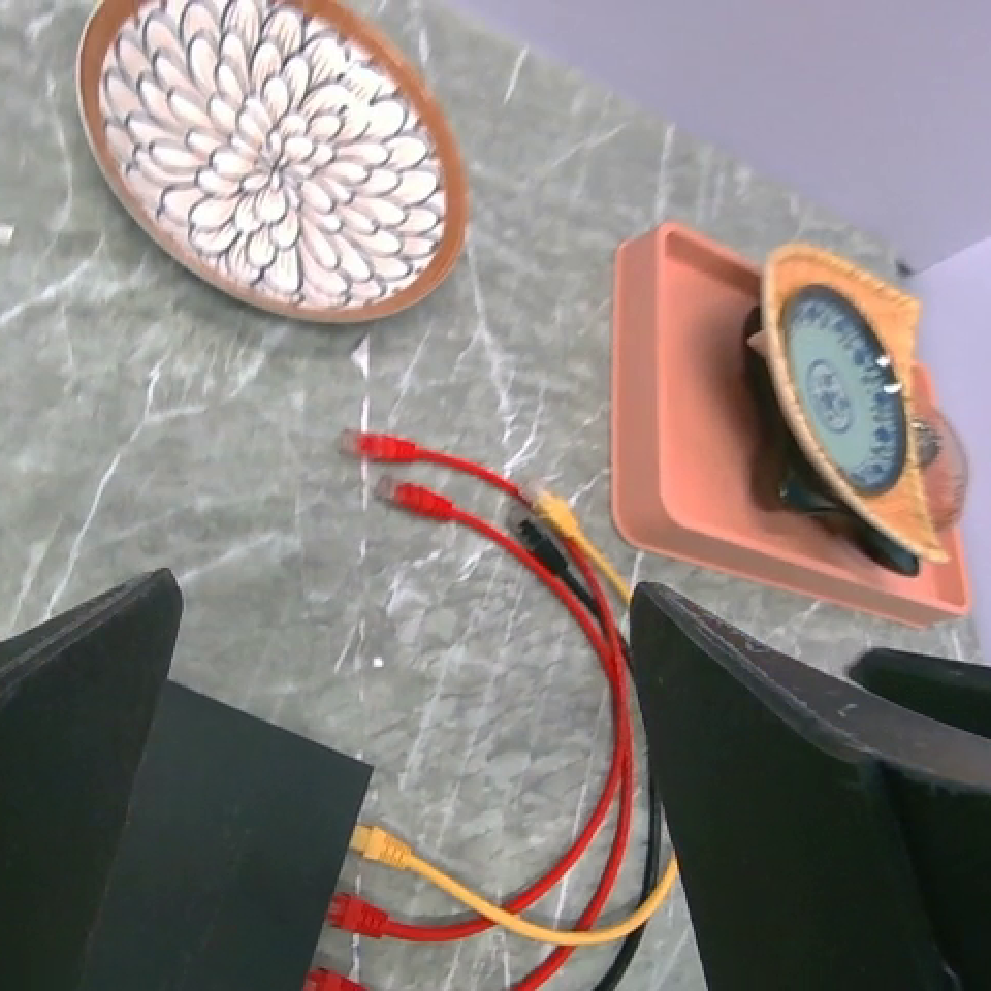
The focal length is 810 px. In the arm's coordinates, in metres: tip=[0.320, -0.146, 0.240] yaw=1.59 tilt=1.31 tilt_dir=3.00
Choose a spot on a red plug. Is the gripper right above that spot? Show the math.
Red plug: at (360, 917)
Going straight down, the gripper lands at: (122, 715)
Offset right in the picture ≈ 0.106 m
Offset up in the picture ≈ -0.076 m
Picture right, in the arm's axes = (cos(yaw), sin(yaw)) = (cos(1.59), sin(1.59)) = (-0.019, 1.000)
Picture up, in the arm's axes = (-sin(yaw), cos(yaw)) = (-1.000, -0.019)
Move = offset right × picture right + offset up × picture up = 0.106 × (-0.019, 1.000) + (-0.076) × (-1.000, -0.019) = (0.074, 0.107) m
New position = tip + move = (0.320, -0.146) + (0.074, 0.107) = (0.394, -0.039) m
Distance to move = √(0.074² + 0.107²) = 0.130 m
Lined up (within 0.02 m)? 0.130 ≥ 0.02, so no
